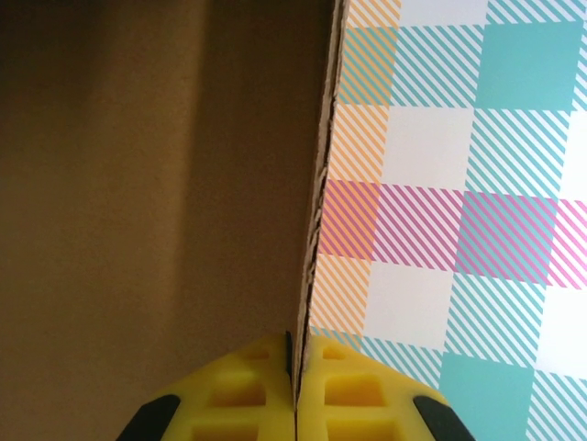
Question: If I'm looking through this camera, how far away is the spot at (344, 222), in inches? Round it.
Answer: 16 inches

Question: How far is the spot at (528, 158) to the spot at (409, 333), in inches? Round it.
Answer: 9 inches

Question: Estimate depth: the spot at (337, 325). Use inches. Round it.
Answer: 17 inches

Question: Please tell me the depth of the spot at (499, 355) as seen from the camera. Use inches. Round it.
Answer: 15 inches

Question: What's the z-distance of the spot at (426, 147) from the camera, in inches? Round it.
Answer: 15 inches

